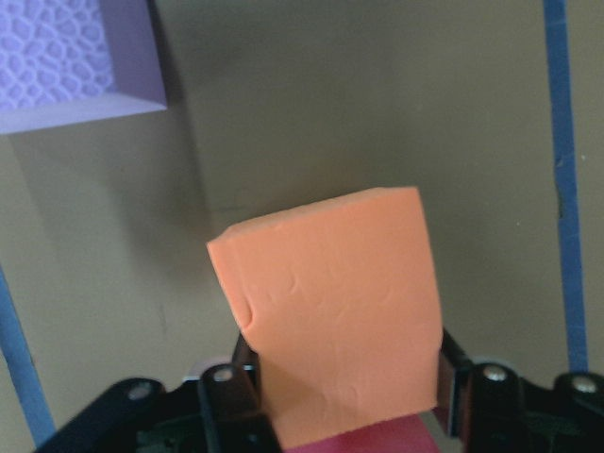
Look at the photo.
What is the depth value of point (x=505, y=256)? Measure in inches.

The depth is 8 in.

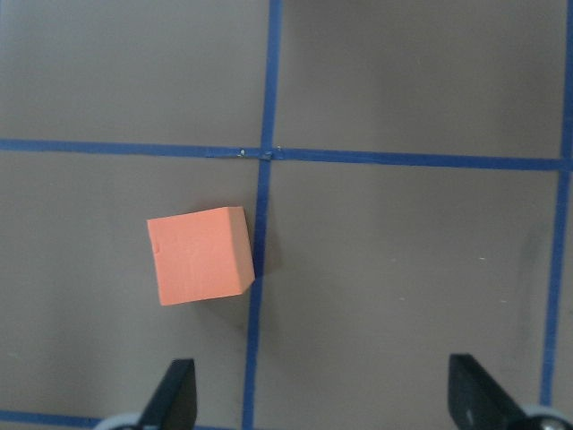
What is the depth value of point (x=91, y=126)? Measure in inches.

The depth is 14 in.

